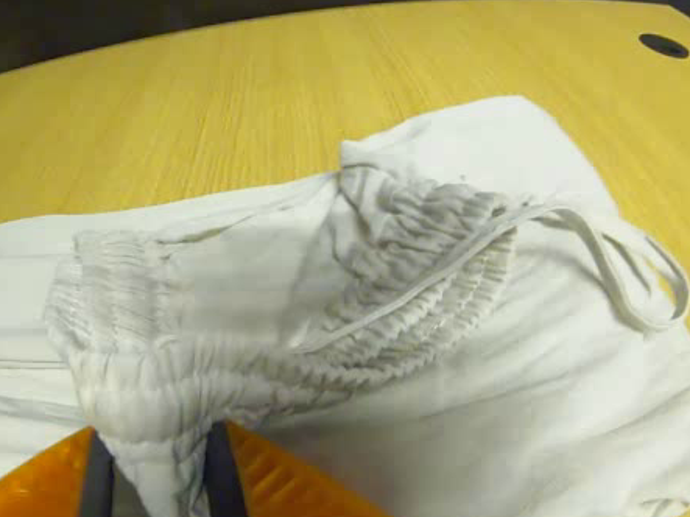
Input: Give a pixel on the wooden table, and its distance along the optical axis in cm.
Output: <332, 64>, 35 cm
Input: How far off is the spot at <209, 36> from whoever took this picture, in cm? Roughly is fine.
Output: It's roughly 41 cm from the lens.
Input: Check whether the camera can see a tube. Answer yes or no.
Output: no
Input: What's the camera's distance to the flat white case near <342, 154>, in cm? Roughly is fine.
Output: I'd need a view that shows the flat white case, and this one doesn't.
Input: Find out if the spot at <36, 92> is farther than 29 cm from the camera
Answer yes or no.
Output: yes
